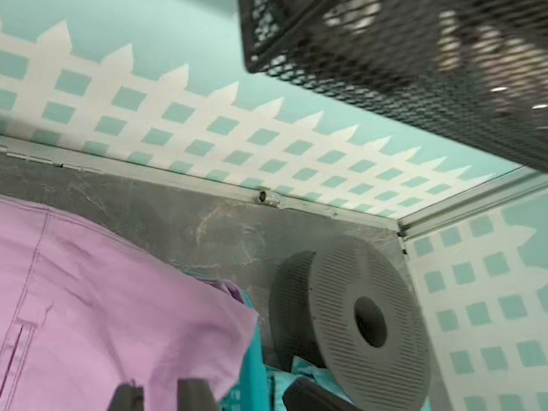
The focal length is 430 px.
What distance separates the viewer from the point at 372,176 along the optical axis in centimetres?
69.6

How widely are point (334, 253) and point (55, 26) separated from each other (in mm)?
403

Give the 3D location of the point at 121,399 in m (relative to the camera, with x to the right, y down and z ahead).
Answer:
(-0.030, 0.036, 0.083)

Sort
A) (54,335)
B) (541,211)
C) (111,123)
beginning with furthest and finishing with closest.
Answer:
(541,211) > (111,123) > (54,335)

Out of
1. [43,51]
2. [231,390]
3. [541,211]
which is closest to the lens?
[43,51]

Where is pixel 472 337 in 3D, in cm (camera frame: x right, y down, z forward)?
(28.8, 18.8, 80.4)

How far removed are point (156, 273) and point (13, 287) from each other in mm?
106

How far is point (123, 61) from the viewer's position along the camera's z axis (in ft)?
1.22

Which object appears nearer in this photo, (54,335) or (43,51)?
(54,335)

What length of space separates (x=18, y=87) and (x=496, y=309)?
747mm

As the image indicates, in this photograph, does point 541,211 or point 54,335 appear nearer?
point 54,335

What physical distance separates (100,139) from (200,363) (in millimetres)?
261

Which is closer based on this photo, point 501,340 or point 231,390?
point 231,390

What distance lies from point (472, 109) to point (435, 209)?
65.7 centimetres

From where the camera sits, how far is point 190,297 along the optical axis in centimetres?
34.6

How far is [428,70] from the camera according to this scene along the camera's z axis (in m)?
0.18

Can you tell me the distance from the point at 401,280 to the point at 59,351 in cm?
46.8

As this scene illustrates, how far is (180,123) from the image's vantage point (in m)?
0.47

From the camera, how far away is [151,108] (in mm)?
440

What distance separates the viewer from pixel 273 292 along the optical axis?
1.871ft

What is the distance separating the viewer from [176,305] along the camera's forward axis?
0.34 m

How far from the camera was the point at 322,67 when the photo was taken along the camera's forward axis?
6.27 inches

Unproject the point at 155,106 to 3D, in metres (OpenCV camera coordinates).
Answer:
(-0.127, -0.100, 0.439)
